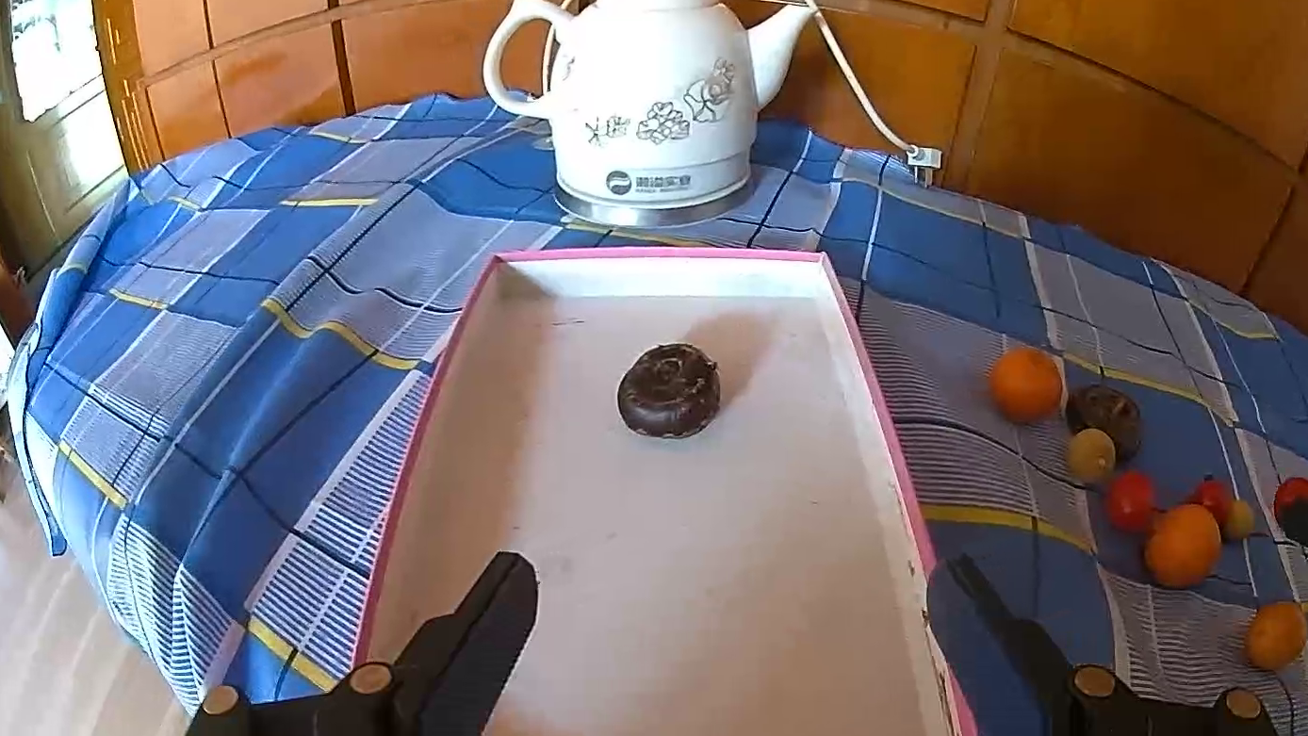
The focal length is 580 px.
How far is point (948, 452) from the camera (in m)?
0.255
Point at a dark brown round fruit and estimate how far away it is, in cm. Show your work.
Pixel: (669, 392)
Endpoints: (618, 390), (719, 390)
Size in the image = 719 - 618 = 101 px
Real size ≈ 4.2 cm
Distance = focal length · real size / size in the image = 580 · 4.2 / 101 = 24.1 cm
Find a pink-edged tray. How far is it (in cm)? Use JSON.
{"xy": [732, 732], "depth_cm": 16.5}
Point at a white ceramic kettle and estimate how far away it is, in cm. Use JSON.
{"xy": [653, 98], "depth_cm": 32.3}
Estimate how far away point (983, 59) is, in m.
0.420
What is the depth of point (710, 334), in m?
0.302
